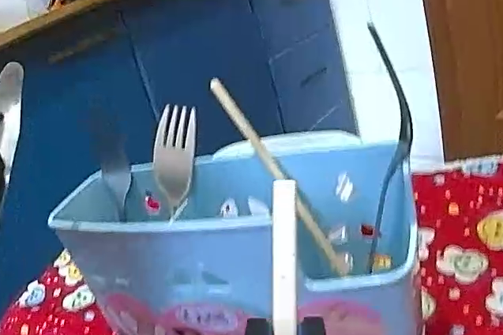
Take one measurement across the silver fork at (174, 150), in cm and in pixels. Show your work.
Physical size ≈ 6.1 cm
Edges: (168, 209), (179, 105)
Size in pixels = √((179 − 168)² + (209 − 105)²) = 105 px
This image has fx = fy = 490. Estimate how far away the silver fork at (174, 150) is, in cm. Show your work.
Depth = focal length × physical size / size in pixels = 490 × 6.1 / 105 = 28.5 cm
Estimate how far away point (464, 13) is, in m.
1.178
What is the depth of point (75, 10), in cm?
68.0
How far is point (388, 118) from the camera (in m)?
1.527
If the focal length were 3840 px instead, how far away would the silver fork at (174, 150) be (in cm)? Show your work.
Depth = focal length × physical size / size in pixels = 3840 × 6.1 / 105 = 223.1 cm
